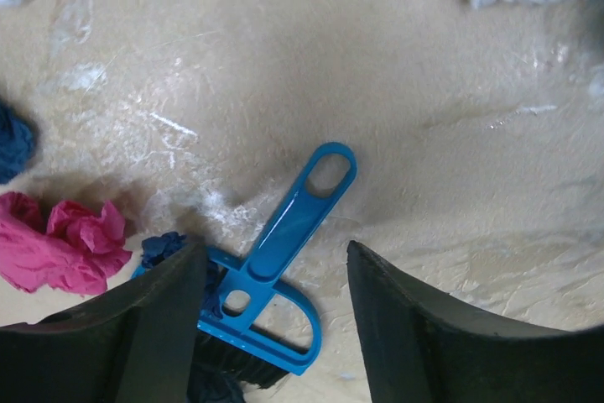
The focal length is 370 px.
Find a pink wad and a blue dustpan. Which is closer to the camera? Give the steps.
Pink wad: at (66, 253), depth: about 14.2 cm
Blue dustpan: at (253, 273), depth: about 17.6 cm
Comparison: 14.2 < 17.6
Closer to the camera: pink wad
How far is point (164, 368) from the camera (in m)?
0.09
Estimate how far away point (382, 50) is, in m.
0.12
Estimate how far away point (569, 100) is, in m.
0.12
